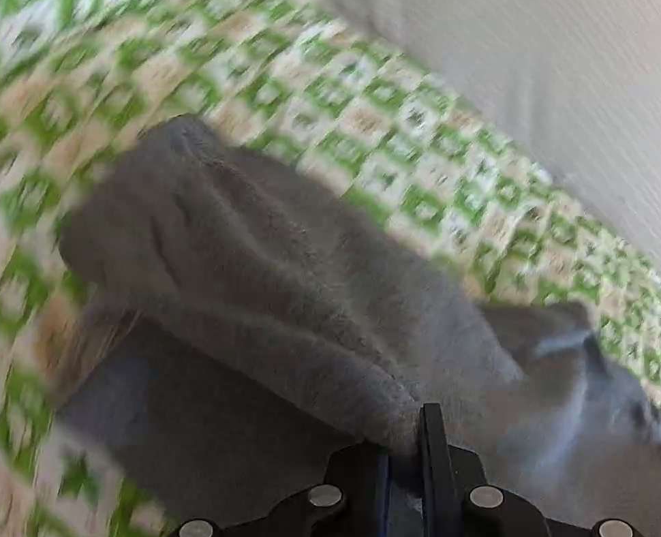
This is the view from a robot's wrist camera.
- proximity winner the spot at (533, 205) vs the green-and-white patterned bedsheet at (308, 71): The green-and-white patterned bedsheet at (308, 71)
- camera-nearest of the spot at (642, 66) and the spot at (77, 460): The spot at (77, 460)
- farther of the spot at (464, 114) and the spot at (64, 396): The spot at (464, 114)
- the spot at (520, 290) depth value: 341mm
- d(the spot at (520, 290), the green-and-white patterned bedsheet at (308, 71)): 269mm
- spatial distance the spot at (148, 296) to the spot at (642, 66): 516mm
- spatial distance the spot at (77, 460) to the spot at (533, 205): 444mm
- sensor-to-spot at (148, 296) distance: 157mm
